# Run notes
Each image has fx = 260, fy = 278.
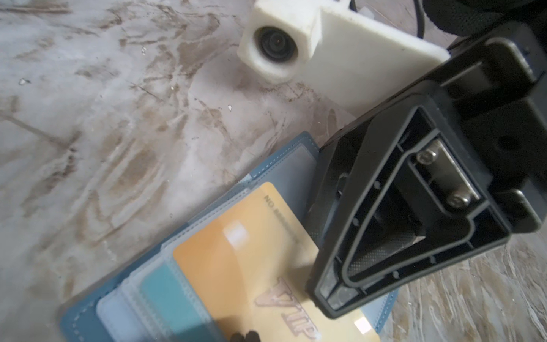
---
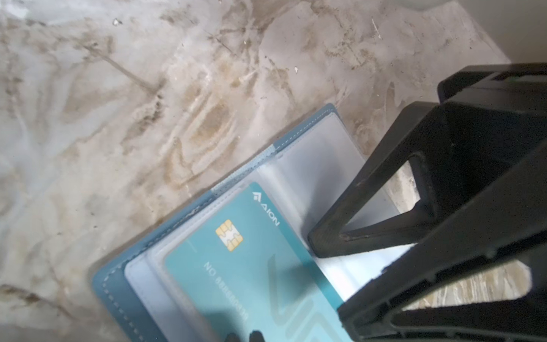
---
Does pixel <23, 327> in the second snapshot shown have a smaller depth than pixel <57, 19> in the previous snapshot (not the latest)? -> yes
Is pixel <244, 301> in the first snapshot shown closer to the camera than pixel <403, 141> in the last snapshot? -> yes
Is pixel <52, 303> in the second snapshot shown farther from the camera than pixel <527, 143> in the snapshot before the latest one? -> no
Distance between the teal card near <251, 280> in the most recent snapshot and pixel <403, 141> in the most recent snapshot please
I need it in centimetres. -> 8.6 cm
